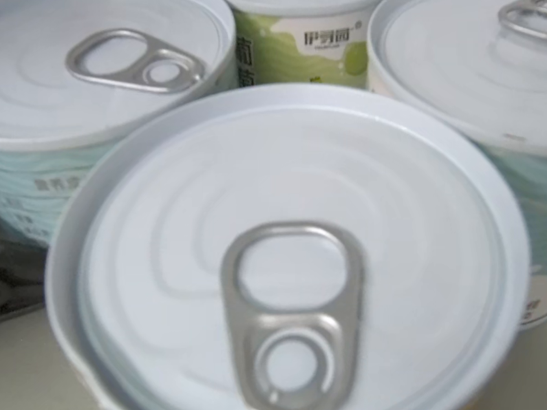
Operator: Any idea how far the spot at pixel x=404, y=354 is from the spot at pixel x=80, y=80? I need it in cm. Digits only.
Robot: 9.5
Operator: i need the depth for the spot at pixel x=230, y=401
I need it in cm. Digits only.
Robot: 5.9
Operator: Hey, which is nearer the camera, the spot at pixel x=346, y=308 or the spot at pixel x=61, y=67?
Robot: spot at pixel x=346, y=308
Operator: For the spot at pixel x=314, y=213 and the spot at pixel x=404, y=354, which is farther from the camera?
Robot: spot at pixel x=314, y=213
Operator: What depth does the camera see the spot at pixel x=80, y=80 at? I need it in cm. Digits only.
Robot: 11.7
Operator: What's the range from the camera to the spot at pixel x=340, y=292? I need it in cm. Digits only.
Robot: 6.9
